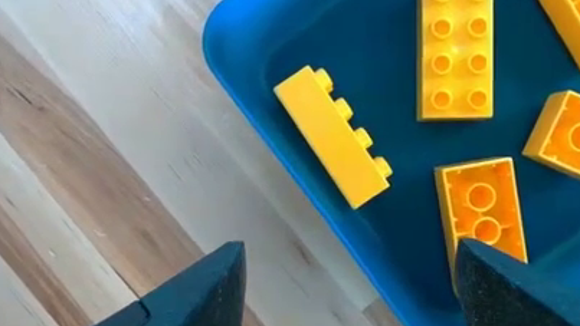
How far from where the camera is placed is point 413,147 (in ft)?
0.766

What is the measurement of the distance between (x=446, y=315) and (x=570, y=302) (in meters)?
0.176

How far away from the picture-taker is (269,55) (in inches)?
9.30

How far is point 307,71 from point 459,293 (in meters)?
0.129

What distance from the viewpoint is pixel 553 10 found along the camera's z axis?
8.46 inches

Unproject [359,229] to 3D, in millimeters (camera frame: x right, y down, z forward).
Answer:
(35, 33, 230)

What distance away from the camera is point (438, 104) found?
0.212 m

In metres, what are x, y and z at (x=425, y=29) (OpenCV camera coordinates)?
(0.062, -0.060, 0.211)

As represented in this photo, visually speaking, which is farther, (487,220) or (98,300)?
(98,300)

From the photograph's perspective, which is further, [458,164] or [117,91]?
[117,91]

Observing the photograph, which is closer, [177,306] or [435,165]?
[177,306]

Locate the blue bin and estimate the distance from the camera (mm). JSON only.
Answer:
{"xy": [317, 6], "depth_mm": 230}

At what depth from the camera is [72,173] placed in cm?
24.8

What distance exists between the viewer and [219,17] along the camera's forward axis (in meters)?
0.173

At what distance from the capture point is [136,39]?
244mm

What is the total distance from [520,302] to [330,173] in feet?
0.436

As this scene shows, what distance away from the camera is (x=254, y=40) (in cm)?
21.7

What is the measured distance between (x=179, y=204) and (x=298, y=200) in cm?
6.2
